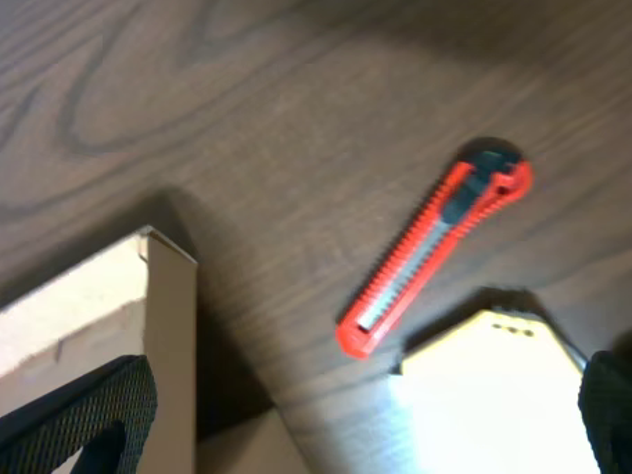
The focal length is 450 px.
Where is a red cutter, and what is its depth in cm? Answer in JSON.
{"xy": [487, 182], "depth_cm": 24.0}
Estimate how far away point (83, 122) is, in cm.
29.1
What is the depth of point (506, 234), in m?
0.25
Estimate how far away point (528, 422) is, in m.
0.24
